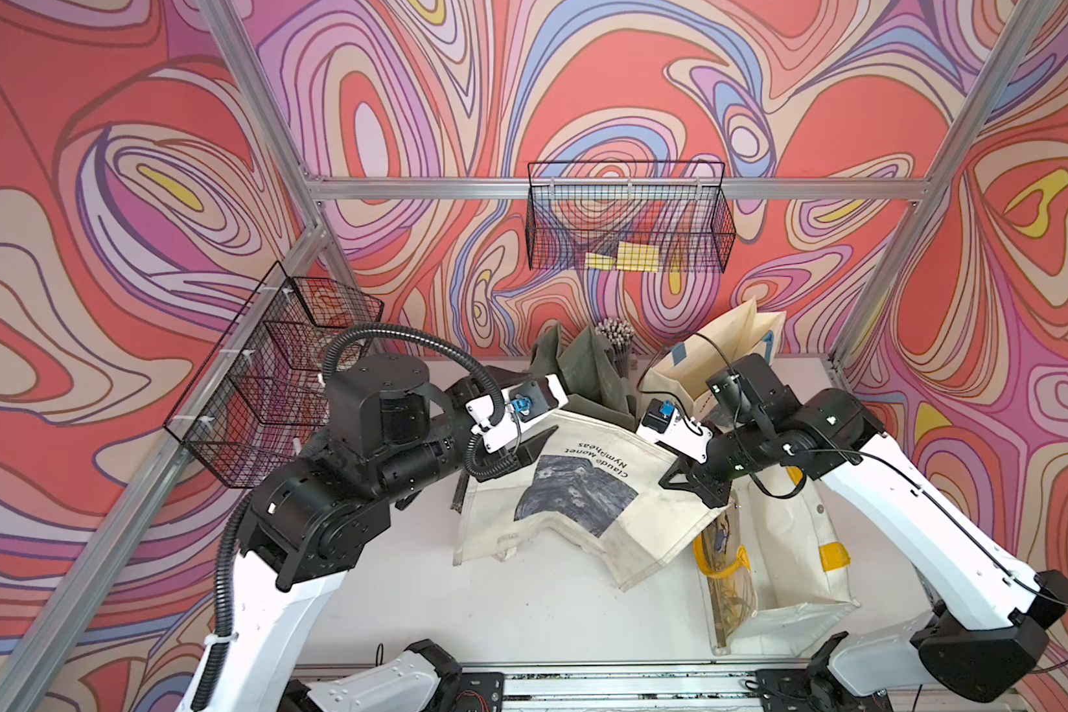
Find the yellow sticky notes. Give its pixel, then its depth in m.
(633, 256), 0.937 m
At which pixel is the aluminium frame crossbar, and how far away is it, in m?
(535, 190), 0.897 m
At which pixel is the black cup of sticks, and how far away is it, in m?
(616, 333), 1.019 m
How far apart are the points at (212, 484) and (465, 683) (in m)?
0.489
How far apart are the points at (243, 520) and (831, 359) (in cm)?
129.4
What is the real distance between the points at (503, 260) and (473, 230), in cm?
8.9
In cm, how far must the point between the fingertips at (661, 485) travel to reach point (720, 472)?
11.7
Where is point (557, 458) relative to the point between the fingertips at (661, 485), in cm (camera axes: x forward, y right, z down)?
0.1, -14.7, -3.8
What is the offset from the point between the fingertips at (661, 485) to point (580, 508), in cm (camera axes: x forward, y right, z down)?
10.4, -11.6, 5.5
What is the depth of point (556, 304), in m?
1.152
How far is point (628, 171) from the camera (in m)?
0.924
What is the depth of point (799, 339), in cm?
124.6
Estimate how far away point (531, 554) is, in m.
0.909
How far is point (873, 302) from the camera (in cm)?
110.8
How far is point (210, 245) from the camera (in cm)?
70.0
